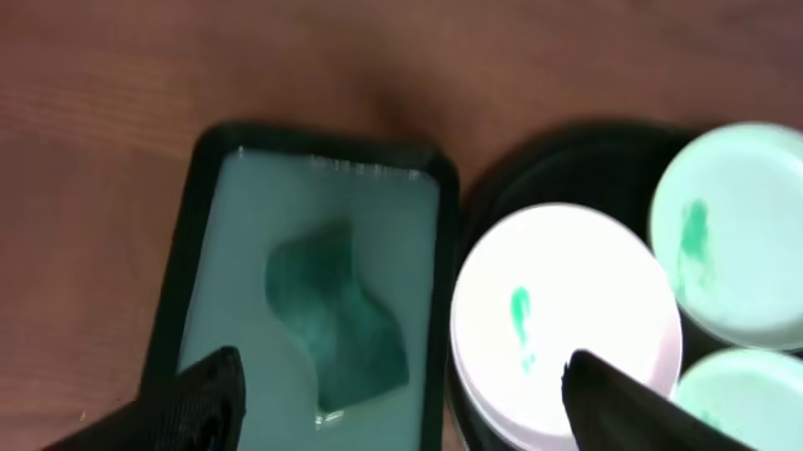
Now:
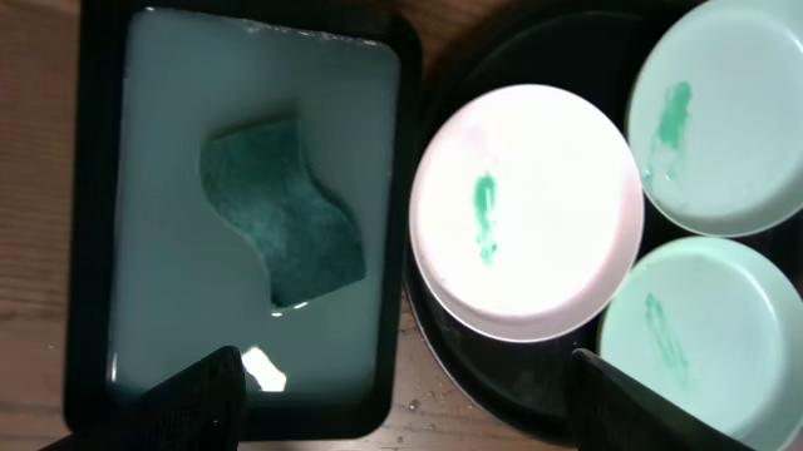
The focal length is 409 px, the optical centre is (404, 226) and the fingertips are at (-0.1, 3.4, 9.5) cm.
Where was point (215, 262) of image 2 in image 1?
[268, 366]
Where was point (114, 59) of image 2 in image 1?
[209, 184]
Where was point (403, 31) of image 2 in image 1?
[443, 163]
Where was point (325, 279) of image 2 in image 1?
[370, 385]
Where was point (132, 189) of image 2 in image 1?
[205, 294]
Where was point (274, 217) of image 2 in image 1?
[327, 323]
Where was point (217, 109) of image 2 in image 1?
[284, 225]
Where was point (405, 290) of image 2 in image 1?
[448, 400]
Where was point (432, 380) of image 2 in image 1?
out of view
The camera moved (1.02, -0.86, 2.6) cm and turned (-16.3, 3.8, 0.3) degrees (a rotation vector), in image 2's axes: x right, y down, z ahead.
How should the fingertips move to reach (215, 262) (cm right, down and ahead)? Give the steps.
Match in image 1: (268, 366)
Lens distortion: small
Corrected for the turn = (268, 366) rotated by (16.3, -3.8, -0.3) degrees = (246, 247)
Parallax in x = 246 - 215 = 31 px
Pixels from centre = 246 - 404 = -158 px
Depth = (focal length * move right - pixels from centre * move ahead) / parallax = (409 * 1.02 - (-158) * 2.6) / 31 = (417.18 - (-410.8)) / 31 = 827.98 / 31 = 26.7 cm
Right of the camera = (x - centre x) * depth / focal length = (215 - 404) * 26.7 / 409 = -12.3 cm
Down from the camera = (y - centre y) * depth / focal length = (262 - 226) * 26.7 / 409 = 2.4 cm
Offset = (right, down, depth) - fingertips = (-12.3, 2.4, 26.7) - (-0.1, 3.4, 9.5) = (-12.2, -1.0, 17.2) cm
Between the fingers? no
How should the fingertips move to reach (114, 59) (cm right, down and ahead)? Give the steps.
Match in image 1: (209, 184)
Lens distortion: small
Corrected for the turn = (209, 184) rotated by (16.3, -3.8, -0.3) degrees = (157, 57)
Parallax in x = 157 - 114 = 43 px
Pixels from centre = 157 - 404 = -247 px
Depth = (focal length * move right - pixels from centre * move ahead) / parallax = (409 * 1.02 - (-247) * 2.6) / 43 = (417.18 - (-642.2)) / 43 = 1059.38 / 43 = 24.6 cm
Right of the camera ≈ -17.7 cm
Down from the camera ≈ -10.3 cm
Offset = (right, down, depth) - fingertips = (-17.7, -10.3, 24.6) - (-0.1, 3.4, 9.5) = (-17.6, -13.7, 15.1) cm
Between the fingers? no
